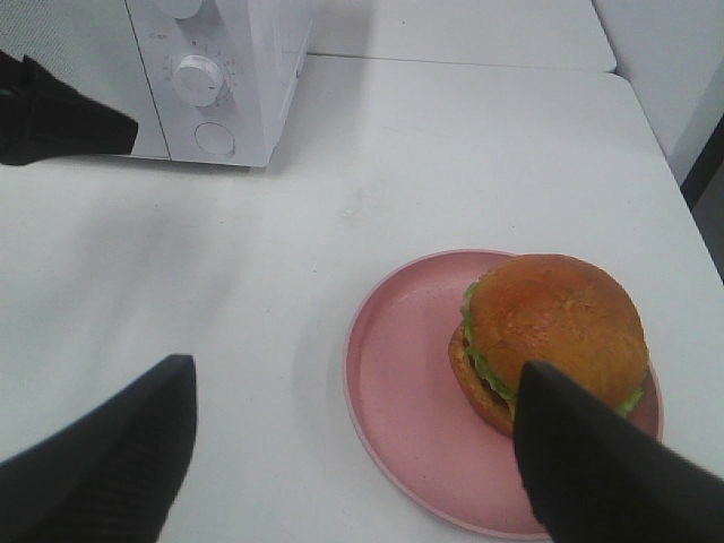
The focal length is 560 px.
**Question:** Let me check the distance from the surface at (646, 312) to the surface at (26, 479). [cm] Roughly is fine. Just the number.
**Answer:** 45

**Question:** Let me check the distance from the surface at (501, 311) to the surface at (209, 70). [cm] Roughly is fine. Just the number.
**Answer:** 29

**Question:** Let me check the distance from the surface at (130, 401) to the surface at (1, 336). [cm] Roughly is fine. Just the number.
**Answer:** 39

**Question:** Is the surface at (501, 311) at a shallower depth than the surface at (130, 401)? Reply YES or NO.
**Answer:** NO

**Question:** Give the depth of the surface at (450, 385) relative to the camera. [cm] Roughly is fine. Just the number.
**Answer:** 38

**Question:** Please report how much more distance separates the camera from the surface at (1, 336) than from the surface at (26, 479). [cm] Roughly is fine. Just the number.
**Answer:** 34

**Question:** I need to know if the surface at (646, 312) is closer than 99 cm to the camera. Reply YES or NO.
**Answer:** YES

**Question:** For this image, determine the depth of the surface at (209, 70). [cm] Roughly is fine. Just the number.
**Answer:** 45

